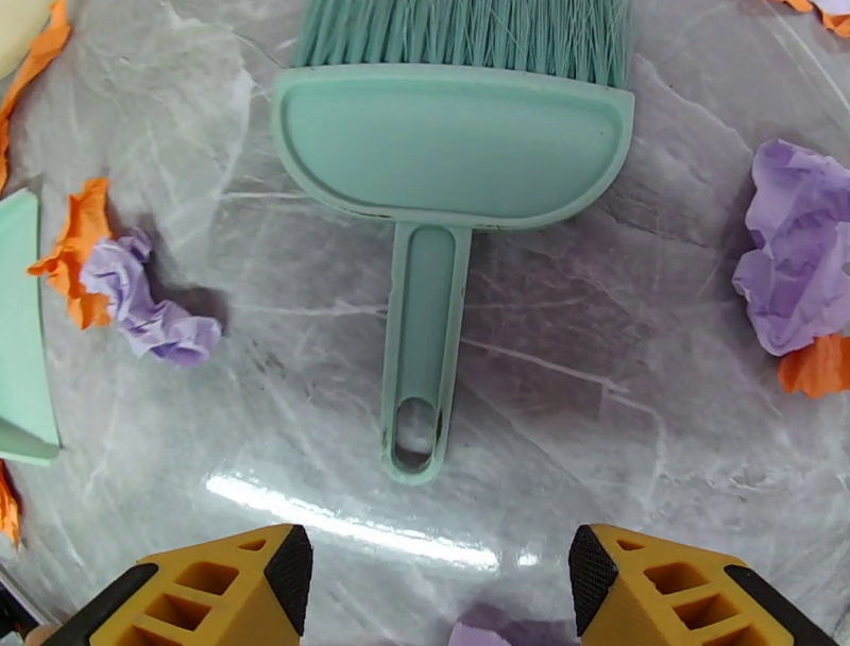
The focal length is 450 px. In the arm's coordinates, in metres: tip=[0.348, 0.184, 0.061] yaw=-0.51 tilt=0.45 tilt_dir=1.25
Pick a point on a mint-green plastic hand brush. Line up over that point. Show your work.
Mint-green plastic hand brush: pixel (452, 142)
Spot straight below the gripper: (458, 468)
Gap right in the picture ≈ -0.001 m
Gap up in the picture ≈ 0.105 m
Picture right, in the arm's axes = (cos(yaw), sin(yaw)) = (cos(-0.51), sin(-0.51)) = (0.873, -0.488)
Picture up, in the arm's axes = (-sin(yaw), cos(yaw)) = (0.488, 0.873)
Move = gap right × picture right + gap up × picture up = -0.001 × (0.873, -0.488) + 0.105 × (0.488, 0.873) = (0.050, 0.092) m
Goal = tip + move = (0.348, 0.184) + (0.050, 0.092) = (0.398, 0.276) m
Distance to move = √(0.050² + 0.092²) = 0.105 m
Lined up to begin with (within 0.02 m)? 0.105 ≥ 0.02, so no
